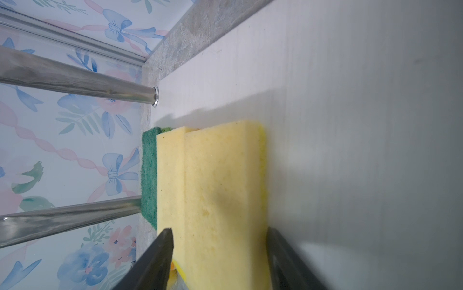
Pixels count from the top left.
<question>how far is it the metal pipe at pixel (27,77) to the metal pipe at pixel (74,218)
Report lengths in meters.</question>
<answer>around 0.157 m</answer>
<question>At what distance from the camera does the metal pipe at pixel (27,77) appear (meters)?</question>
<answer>around 0.172 m</answer>
